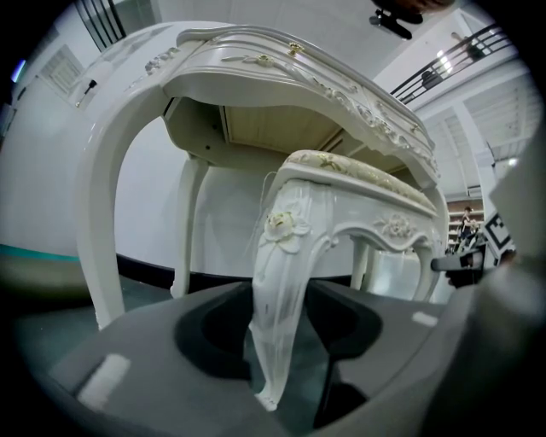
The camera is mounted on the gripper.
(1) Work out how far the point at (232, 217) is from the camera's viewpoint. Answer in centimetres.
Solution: 51.0
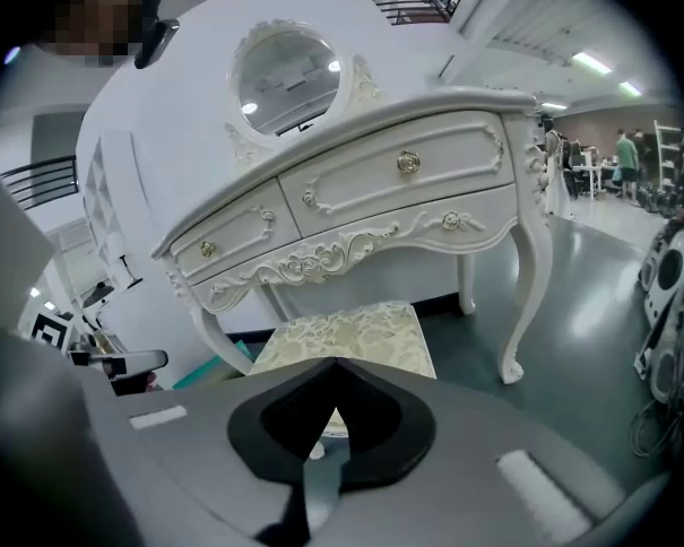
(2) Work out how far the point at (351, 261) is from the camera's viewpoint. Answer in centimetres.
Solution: 29.6
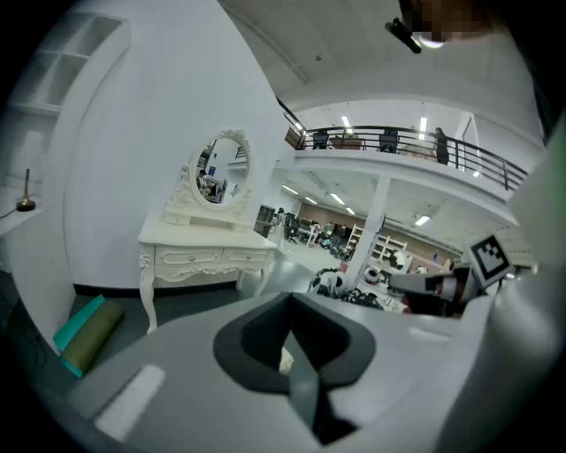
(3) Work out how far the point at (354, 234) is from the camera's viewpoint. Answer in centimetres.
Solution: 609.5
